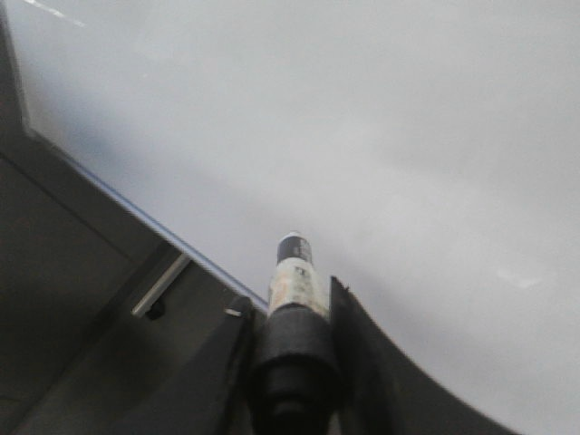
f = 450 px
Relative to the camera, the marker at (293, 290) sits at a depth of 11.4 centimetres.
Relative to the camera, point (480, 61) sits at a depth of 24.2 centimetres.
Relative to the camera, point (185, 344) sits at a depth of 120.0 centimetres.
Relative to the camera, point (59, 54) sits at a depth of 55.0 centimetres.
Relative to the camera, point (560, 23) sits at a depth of 21.3 centimetres.
